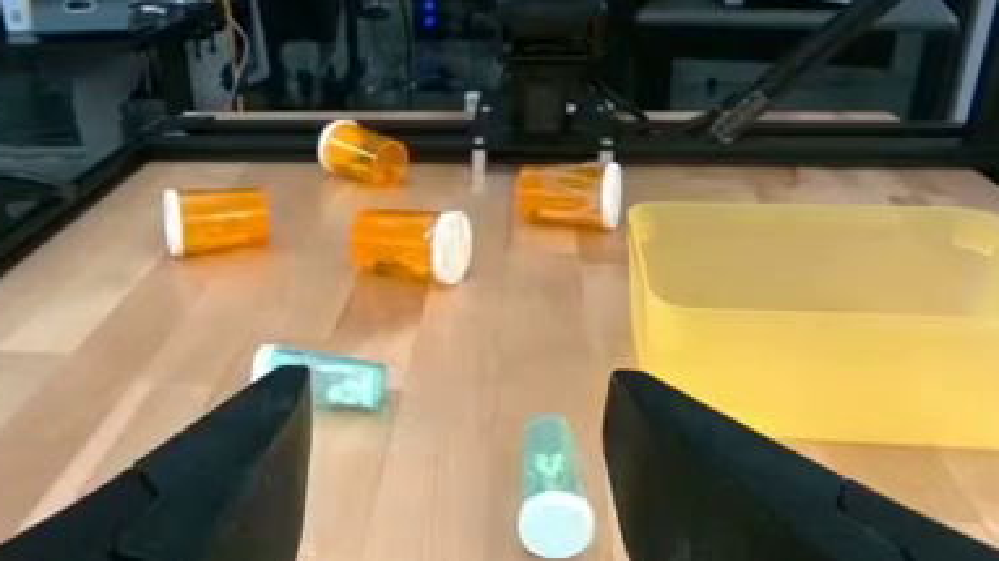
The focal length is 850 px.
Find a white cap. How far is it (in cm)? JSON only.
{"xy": [554, 515], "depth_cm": 31.7}
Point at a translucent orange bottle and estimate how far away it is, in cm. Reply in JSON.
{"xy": [363, 155], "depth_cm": 72.7}
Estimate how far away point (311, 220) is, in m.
0.660
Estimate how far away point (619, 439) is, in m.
0.098
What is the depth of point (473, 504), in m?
0.354
